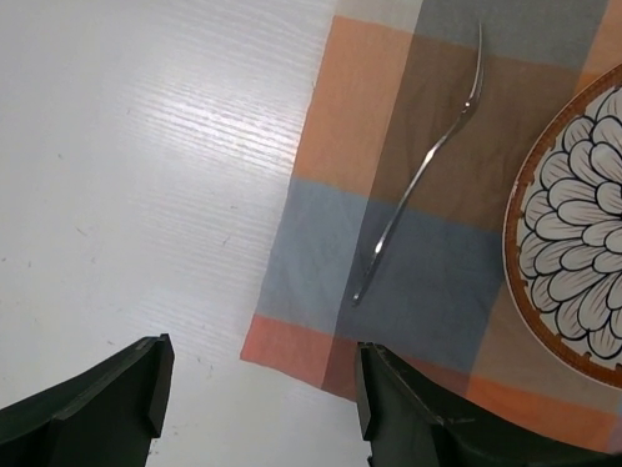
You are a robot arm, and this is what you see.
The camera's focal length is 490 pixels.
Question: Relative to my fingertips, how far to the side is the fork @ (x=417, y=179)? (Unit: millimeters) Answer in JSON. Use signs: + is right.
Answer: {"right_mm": 94}

